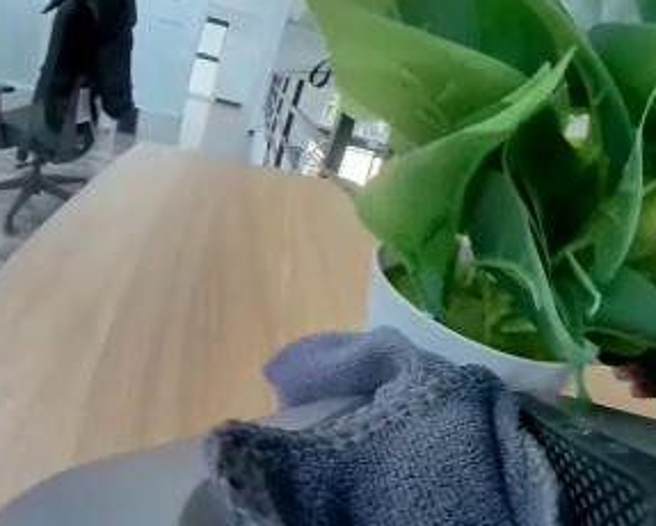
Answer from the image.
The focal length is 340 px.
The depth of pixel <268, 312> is 26.6 centimeters.
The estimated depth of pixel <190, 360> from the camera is 20.7 centimeters.
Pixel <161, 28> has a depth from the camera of 406.3 centimeters.
